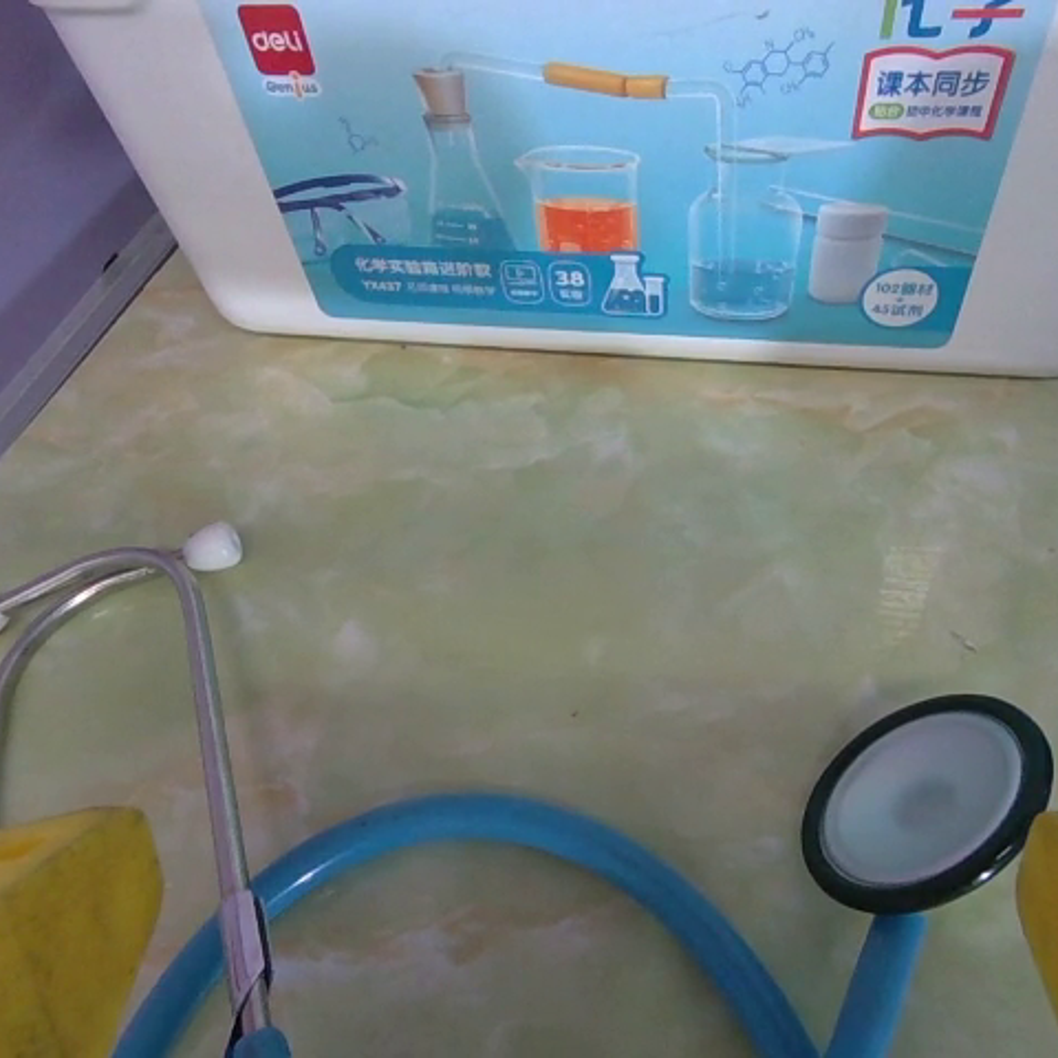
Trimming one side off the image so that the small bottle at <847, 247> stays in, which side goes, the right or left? Left.
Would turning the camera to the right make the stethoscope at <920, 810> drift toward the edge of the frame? No.
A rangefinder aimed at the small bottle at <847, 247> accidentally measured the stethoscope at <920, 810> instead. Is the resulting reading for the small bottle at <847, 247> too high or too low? Too low.
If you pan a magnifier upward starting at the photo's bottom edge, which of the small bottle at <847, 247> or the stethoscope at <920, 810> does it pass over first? The stethoscope.
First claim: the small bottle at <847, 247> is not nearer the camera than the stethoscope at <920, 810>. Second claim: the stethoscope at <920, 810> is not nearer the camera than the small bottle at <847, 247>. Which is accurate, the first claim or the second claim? The first claim.
